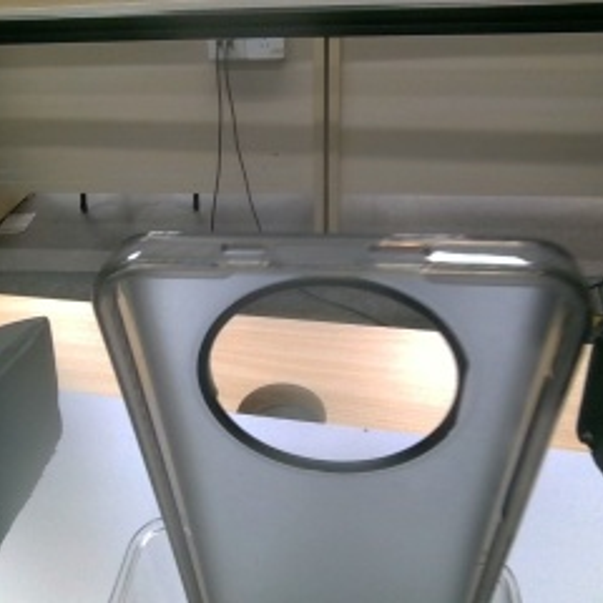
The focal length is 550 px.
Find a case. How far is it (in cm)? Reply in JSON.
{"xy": [378, 526], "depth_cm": 12.7}
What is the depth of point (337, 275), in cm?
8.6
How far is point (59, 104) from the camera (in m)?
1.359
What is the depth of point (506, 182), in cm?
132.1
